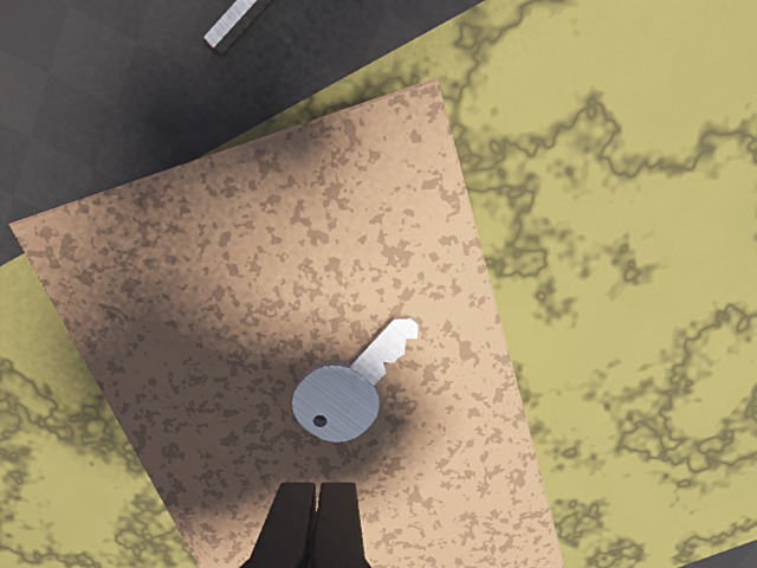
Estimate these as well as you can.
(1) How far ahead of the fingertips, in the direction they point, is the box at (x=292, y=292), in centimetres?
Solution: Approximately 4.6 centimetres
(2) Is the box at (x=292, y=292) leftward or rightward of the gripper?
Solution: Left
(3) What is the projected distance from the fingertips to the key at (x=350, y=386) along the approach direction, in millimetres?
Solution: Approximately 42 millimetres
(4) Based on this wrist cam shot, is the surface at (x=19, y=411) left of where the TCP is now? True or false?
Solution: True
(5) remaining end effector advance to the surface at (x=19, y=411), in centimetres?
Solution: Approximately 10.4 centimetres
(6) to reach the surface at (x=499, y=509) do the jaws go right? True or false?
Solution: True
